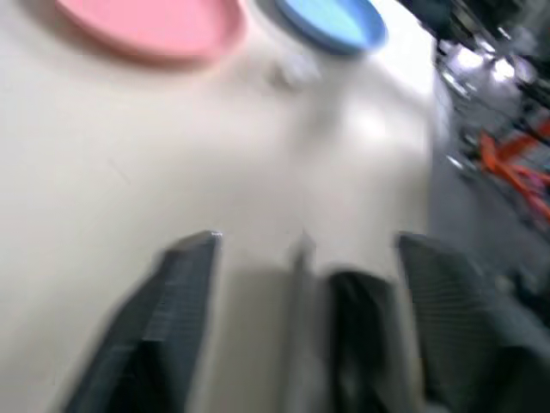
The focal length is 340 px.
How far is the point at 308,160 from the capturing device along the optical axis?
12.65 inches

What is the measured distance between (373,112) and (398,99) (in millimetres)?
72

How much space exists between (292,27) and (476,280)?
442 mm

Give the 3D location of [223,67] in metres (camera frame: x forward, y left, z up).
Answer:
(0.338, 0.052, 0.142)

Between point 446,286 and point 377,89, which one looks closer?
point 446,286

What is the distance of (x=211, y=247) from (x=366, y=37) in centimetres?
49.7

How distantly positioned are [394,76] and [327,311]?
1.273ft

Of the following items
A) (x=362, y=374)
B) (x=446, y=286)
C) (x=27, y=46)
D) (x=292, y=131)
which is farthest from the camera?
(x=292, y=131)

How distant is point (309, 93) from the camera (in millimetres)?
376

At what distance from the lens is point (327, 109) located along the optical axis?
37.5cm

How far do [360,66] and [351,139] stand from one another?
0.510 ft

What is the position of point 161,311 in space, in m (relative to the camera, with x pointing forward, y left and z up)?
(0.064, 0.022, -0.020)

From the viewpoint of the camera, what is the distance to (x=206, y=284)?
0.091 meters

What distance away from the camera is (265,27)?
40.8cm

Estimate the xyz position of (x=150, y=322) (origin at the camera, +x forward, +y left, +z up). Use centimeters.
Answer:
(6.2, 2.3, -2.1)

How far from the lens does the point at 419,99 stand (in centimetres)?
48.6

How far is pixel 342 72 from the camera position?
430 millimetres

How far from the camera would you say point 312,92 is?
37.9 centimetres

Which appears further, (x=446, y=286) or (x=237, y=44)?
(x=237, y=44)

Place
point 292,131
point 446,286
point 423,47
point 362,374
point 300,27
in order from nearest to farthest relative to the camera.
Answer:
1. point 446,286
2. point 362,374
3. point 292,131
4. point 300,27
5. point 423,47

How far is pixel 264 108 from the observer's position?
33.2cm

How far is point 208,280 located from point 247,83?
0.939ft

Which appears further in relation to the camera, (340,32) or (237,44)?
(340,32)
